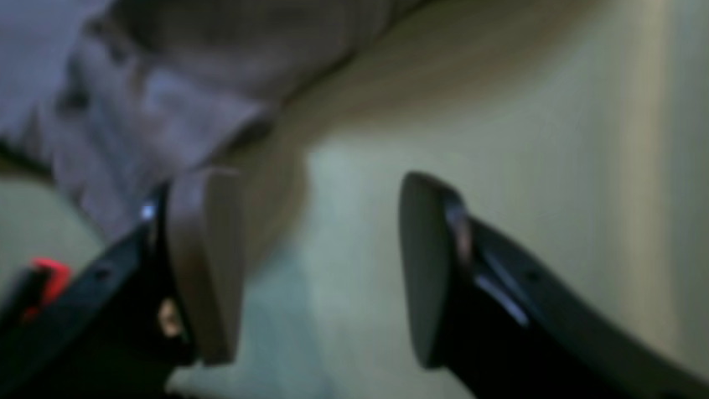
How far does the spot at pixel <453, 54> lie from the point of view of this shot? Approximately 0.188 m
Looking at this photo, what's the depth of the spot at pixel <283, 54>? Approximately 0.204 m
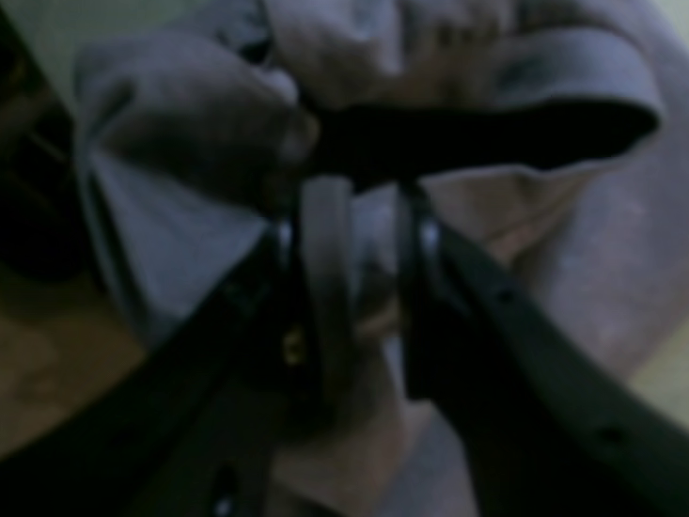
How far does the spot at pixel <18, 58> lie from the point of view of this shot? Approximately 0.974 m
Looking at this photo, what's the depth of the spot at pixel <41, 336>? Approximately 0.987 m
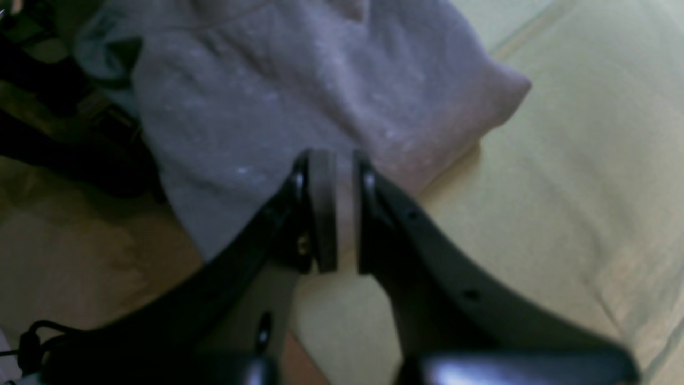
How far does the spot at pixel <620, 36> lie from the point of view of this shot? Approximately 0.217 m
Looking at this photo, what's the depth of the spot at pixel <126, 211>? Approximately 0.925 m
